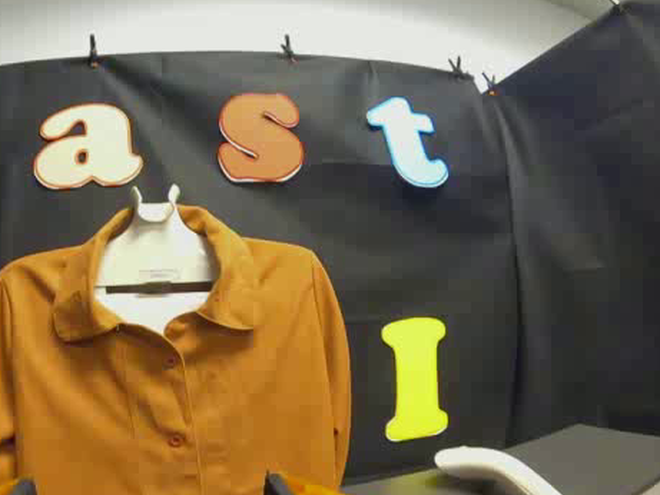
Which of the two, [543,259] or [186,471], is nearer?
[186,471]

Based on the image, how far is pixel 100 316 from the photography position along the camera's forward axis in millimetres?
416

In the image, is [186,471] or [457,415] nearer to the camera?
[186,471]

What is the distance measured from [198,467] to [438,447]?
0.821 m

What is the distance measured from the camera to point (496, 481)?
53.7cm

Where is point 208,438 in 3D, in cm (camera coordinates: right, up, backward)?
(-11.3, -22.5, -43.3)

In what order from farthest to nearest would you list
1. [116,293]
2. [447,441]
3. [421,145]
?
1. [421,145]
2. [447,441]
3. [116,293]

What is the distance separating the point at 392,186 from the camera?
1.160m

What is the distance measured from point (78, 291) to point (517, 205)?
49.99 inches

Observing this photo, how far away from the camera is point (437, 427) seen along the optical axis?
3.503 feet

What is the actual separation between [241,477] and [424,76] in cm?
135.7

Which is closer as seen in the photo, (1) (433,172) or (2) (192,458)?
(2) (192,458)

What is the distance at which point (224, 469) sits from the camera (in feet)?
1.399

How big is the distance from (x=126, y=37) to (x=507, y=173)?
118.8 cm

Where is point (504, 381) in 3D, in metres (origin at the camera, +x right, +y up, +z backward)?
(0.516, -0.390, -1.200)

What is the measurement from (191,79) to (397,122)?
54.2 centimetres

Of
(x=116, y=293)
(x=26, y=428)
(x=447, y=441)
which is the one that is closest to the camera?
(x=26, y=428)

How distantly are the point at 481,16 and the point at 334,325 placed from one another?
6.466ft

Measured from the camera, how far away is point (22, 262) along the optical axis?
443 millimetres

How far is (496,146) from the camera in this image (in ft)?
4.616

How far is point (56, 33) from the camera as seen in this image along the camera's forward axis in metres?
1.037

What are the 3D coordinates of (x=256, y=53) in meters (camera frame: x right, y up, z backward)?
(-0.150, 0.592, -1.151)

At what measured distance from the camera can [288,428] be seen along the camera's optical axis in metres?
0.467
